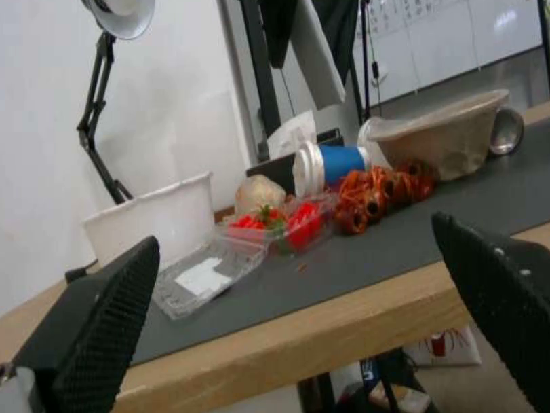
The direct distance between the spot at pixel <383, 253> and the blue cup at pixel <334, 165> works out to 285 mm.
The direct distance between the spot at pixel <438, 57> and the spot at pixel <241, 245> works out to 2747 mm.
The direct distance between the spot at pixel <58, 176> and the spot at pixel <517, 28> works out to 3172 mm.
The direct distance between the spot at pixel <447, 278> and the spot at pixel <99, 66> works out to 696 mm.
